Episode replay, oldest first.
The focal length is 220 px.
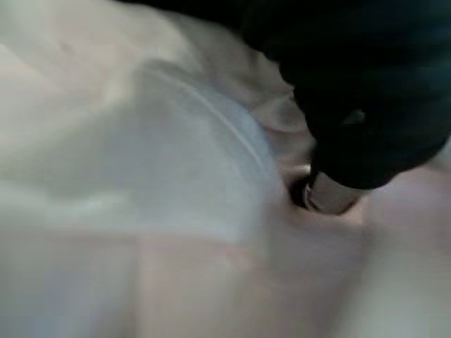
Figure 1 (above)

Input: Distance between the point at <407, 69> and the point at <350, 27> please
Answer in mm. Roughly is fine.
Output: 36
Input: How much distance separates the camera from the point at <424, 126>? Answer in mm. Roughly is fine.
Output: 99
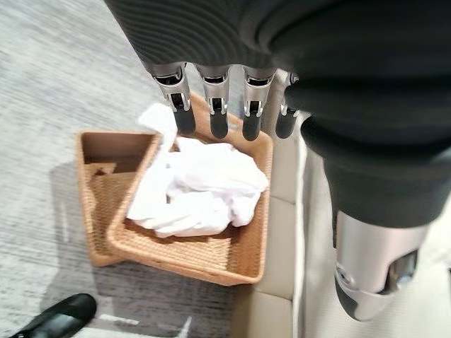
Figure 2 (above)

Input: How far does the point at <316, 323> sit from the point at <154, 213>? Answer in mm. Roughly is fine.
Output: 351
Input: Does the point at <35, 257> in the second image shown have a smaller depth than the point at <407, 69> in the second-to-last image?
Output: no
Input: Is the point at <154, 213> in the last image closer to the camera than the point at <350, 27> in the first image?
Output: no
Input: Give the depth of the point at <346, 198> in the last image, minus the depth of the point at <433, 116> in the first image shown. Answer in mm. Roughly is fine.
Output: -32
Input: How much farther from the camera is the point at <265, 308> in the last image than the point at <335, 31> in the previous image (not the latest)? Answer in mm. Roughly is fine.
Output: 322
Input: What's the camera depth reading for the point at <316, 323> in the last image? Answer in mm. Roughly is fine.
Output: 364
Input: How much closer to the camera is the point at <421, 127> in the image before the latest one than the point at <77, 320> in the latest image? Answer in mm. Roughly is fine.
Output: 316
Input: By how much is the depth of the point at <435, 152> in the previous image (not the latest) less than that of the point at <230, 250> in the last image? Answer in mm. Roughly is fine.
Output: 412
